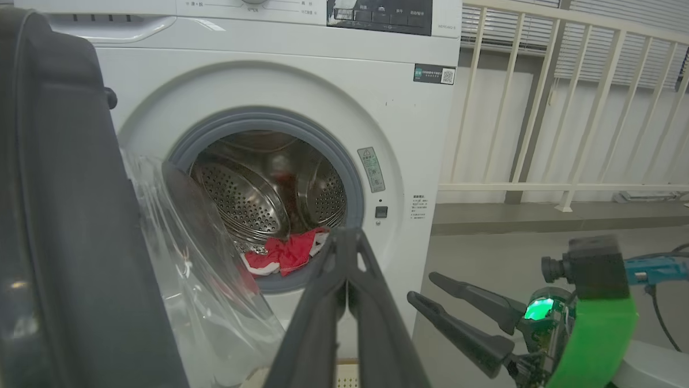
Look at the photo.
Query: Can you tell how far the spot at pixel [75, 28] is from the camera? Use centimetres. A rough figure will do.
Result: It's about 36 cm away.
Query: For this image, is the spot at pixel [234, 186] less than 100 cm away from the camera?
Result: Yep
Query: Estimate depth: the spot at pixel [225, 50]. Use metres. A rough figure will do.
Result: 0.39 m from the camera.
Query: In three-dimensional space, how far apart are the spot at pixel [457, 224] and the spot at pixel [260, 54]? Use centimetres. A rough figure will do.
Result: They're about 137 cm apart.
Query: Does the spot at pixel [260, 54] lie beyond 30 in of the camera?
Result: Nope
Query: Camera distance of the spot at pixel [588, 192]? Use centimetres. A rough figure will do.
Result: Around 176 cm.
